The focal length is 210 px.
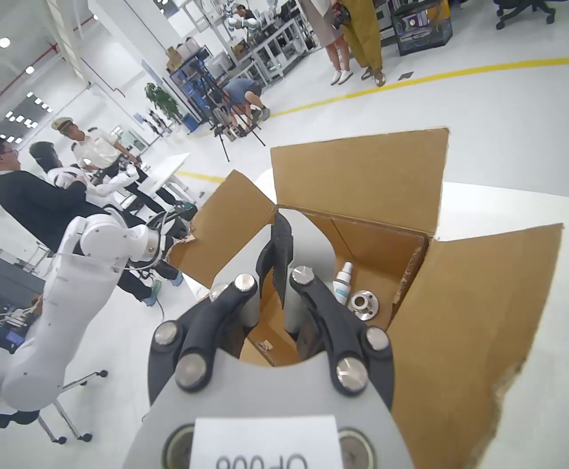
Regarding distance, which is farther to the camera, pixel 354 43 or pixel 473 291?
pixel 354 43

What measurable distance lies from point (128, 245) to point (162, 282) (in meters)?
2.008

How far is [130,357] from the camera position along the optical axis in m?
1.707

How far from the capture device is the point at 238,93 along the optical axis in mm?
3271

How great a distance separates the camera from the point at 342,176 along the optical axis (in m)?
0.310

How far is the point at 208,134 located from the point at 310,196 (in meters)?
5.249

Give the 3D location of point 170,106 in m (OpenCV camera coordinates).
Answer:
(-2.499, -2.825, 4.940)

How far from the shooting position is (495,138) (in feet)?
3.563

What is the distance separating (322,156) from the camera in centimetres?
32.8

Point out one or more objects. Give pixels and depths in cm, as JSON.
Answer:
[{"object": "box", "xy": [355, 177], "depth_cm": 29.5}, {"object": "small metal flange", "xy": [363, 305], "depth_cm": 38.0}, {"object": "white spray bottle", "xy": [343, 277], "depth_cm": 42.9}]

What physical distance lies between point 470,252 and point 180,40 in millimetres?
5991

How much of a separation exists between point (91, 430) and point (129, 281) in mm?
1117

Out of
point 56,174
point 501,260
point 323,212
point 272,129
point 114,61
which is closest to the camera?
point 501,260

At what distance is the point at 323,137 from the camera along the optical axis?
2.106 meters

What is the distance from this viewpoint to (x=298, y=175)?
0.385m

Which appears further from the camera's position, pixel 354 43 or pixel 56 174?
pixel 354 43

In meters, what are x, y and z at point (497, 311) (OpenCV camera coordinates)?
(0.174, 0.067, 0.151)

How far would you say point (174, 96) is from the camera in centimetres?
480.5
